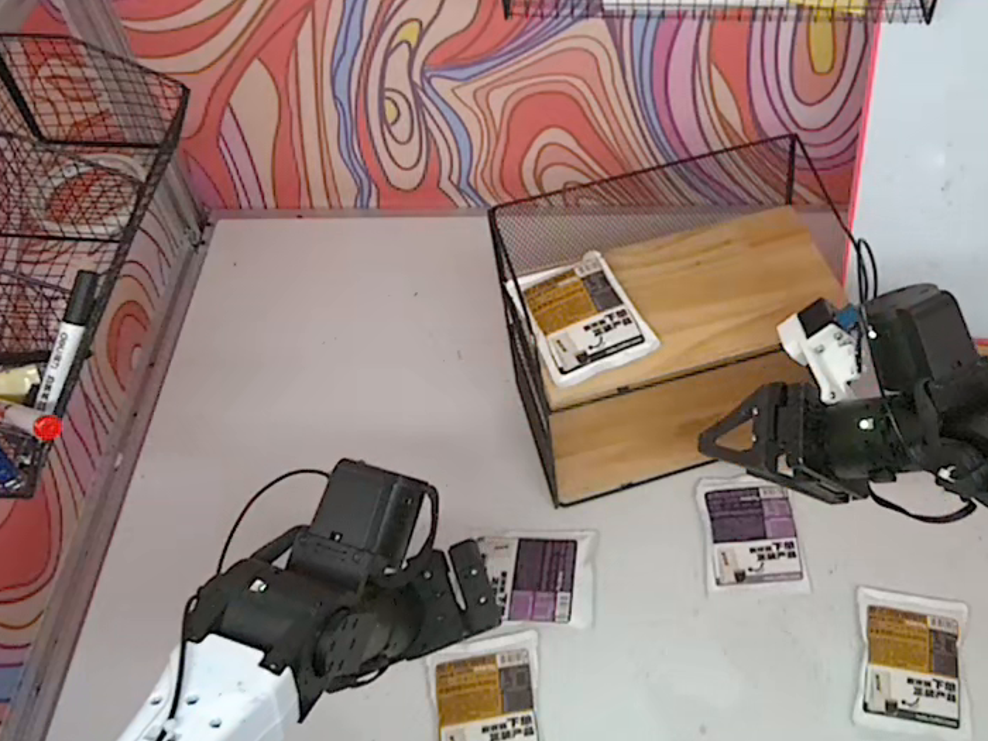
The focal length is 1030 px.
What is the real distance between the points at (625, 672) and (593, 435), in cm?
23.0
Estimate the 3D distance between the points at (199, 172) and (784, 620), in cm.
83.5
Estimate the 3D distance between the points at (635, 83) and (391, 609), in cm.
66.1
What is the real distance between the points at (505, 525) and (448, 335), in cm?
18.7
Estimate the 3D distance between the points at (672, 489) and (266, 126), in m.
0.618
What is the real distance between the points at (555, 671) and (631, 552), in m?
0.129
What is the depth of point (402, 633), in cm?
69.5
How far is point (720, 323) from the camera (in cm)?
91.7
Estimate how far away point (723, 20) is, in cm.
108.8
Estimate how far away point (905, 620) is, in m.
0.896
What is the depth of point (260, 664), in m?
0.531
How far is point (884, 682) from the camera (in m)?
0.861
